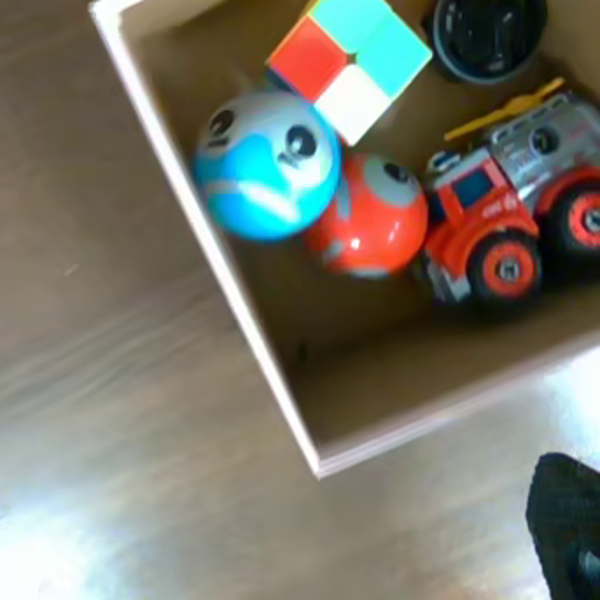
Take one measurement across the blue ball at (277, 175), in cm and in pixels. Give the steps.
True span ~ 5.5 cm
Edges: (215, 113), (317, 216)
Span in the image = sqrt((317 - 215)**2 + (216 - 113)**2) = 145 px
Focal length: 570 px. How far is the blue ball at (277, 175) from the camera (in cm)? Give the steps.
Distance from the camera = focal length * true span / span in the image = 570 * 5.5 / 145 = 21.6 cm
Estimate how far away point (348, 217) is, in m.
0.246
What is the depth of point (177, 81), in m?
0.276
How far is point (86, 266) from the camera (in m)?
0.300
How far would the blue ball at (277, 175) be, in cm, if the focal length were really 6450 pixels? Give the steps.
Distance from the camera = focal length * true span / span in the image = 6450 * 5.5 / 145 = 244.7 cm
